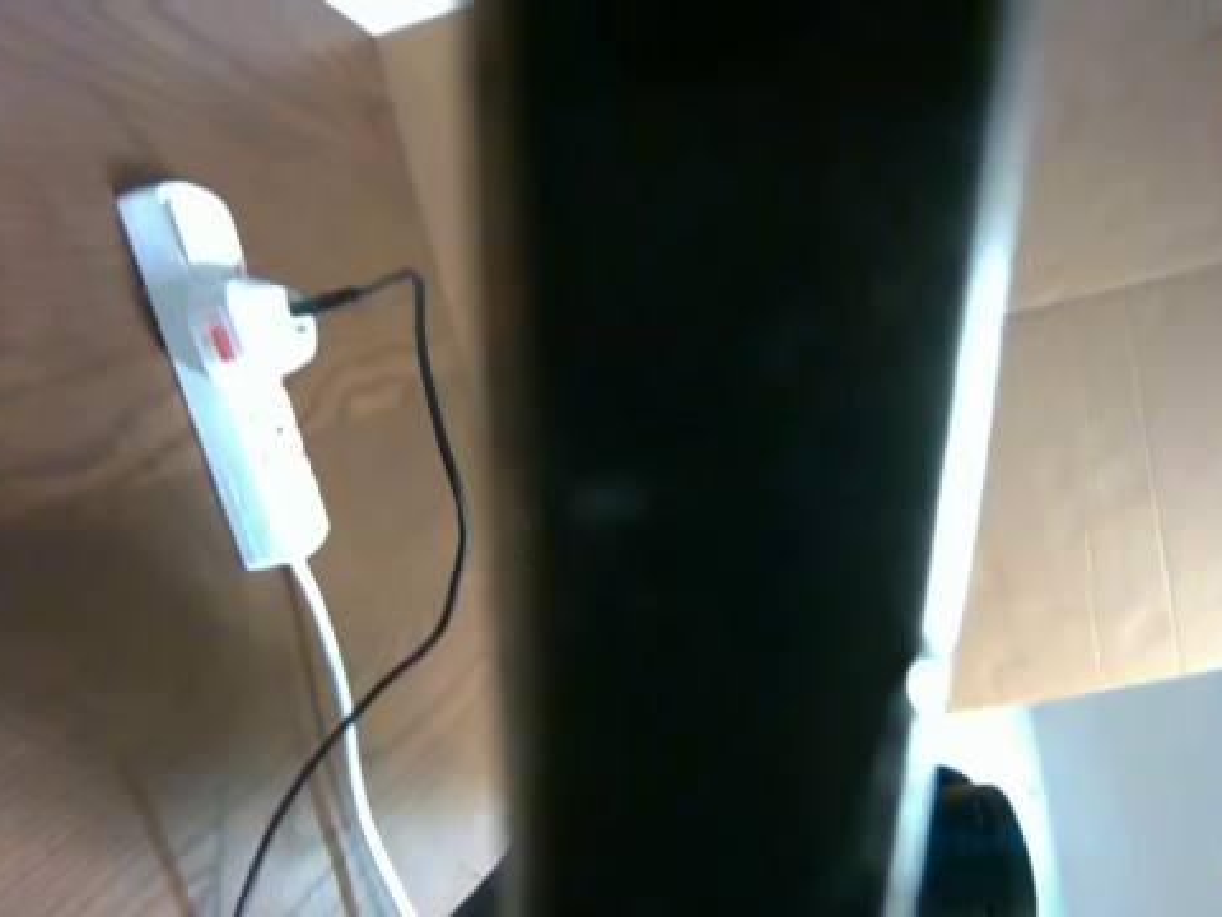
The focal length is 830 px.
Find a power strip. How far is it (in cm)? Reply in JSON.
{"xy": [238, 340], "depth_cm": 40.3}
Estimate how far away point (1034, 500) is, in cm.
82.0
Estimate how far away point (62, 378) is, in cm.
35.3
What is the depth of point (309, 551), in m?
0.466
